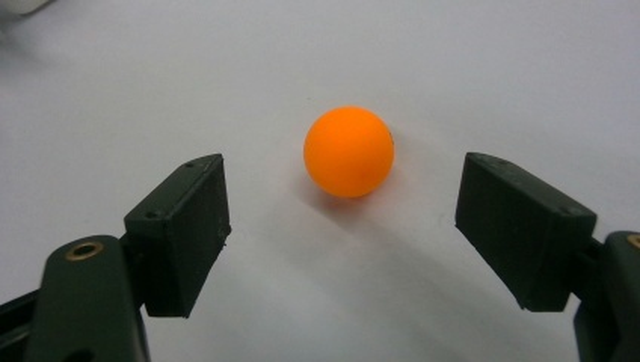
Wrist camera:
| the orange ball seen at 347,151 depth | 13.2 centimeters |
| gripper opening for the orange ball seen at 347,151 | 3.8 centimeters |
